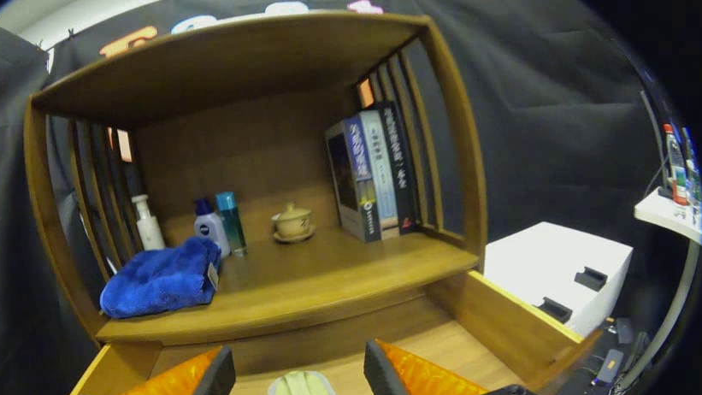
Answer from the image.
[request] Out of the saucer at x=296, y=238 and the wooden drawer at x=511, y=320, which one is the farther away?
[reply] the saucer
[request] Which sits closer to the camera, the white pump bottle at x=147, y=223 or the surface at x=274, y=211, in this frame?
[reply] the white pump bottle at x=147, y=223
[request] So how far is the saucer at x=296, y=238 from the wooden drawer at x=511, y=320?
[reply] about 43.8 cm
[request] What's the straight distance from the blue towel at x=161, y=281 over to the white pump bottle at x=147, y=223?
[reply] about 24.3 cm
